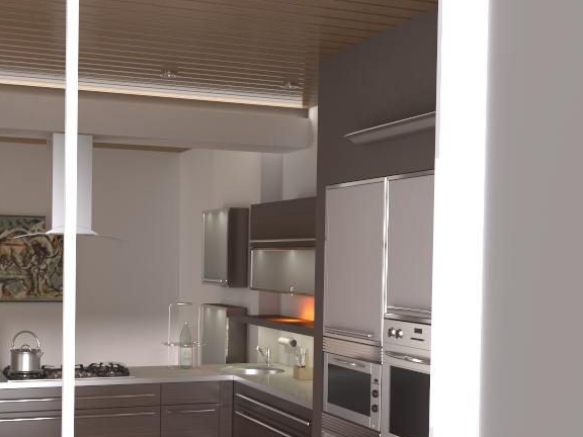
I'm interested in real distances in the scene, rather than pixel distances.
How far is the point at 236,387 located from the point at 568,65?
11.9 feet

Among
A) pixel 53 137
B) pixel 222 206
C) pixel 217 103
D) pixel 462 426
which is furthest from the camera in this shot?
pixel 222 206

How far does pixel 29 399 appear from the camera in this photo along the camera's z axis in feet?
17.2

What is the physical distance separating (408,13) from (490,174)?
145cm

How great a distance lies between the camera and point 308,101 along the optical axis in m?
5.94

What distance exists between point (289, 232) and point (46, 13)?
2315 millimetres

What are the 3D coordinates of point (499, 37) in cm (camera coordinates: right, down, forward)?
(58, -51, 261)

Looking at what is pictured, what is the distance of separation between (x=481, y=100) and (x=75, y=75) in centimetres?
113

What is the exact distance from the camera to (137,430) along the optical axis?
554 centimetres

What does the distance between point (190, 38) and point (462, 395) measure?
2387 mm

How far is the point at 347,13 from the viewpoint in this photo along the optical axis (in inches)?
151

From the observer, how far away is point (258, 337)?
21.4 ft

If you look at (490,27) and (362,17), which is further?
(362,17)

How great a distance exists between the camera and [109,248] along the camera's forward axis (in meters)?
8.54

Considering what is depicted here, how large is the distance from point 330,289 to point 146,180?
455cm

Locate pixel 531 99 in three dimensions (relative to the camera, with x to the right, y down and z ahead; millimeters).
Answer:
(687, -338, 2646)

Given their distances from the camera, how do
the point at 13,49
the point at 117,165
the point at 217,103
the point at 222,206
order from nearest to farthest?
1. the point at 13,49
2. the point at 217,103
3. the point at 222,206
4. the point at 117,165

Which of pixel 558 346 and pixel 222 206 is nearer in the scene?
pixel 558 346

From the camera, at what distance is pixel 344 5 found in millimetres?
3710

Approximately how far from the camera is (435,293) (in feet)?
8.42

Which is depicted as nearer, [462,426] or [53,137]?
[462,426]

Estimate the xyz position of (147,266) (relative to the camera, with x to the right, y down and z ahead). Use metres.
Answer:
(-1.41, 0.47, 8.69)

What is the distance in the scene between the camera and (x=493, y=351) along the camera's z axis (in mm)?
2568
